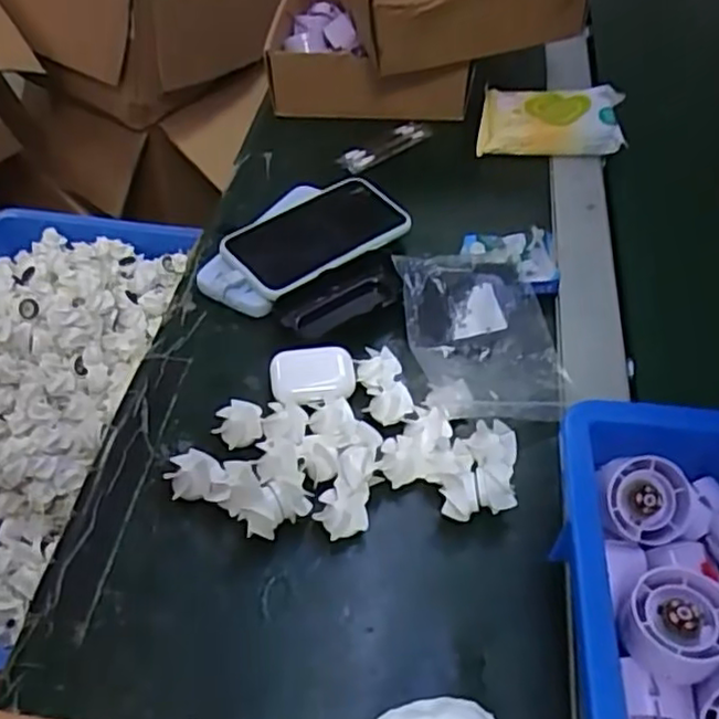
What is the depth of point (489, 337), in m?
0.512
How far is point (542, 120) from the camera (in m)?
0.691
